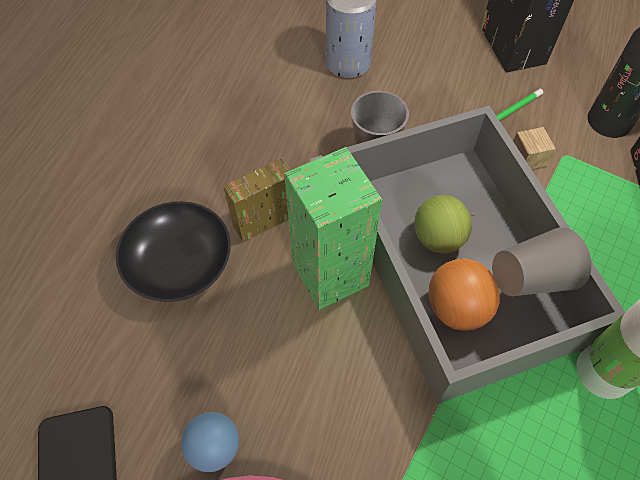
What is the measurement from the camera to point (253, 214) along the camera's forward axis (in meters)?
0.714

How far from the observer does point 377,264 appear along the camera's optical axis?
71.6 centimetres

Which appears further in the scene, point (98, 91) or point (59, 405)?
point (98, 91)

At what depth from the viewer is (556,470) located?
620mm

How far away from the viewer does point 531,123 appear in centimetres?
84.3

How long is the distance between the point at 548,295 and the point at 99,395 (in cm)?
51.5

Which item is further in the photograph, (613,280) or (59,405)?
(613,280)

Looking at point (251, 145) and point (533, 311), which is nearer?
point (533, 311)

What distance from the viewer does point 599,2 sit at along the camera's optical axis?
3.161 feet

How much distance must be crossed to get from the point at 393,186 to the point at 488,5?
330 mm

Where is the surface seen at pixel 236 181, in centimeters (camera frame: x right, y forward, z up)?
(-9.4, 68.9, 6.6)

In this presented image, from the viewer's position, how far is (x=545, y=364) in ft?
2.211

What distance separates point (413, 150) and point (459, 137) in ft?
0.211

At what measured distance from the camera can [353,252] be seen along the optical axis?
0.624 metres

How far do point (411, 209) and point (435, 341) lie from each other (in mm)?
213

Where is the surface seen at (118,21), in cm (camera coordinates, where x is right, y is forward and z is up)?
(-31.1, 94.6, 33.7)

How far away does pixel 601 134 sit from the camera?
832 mm
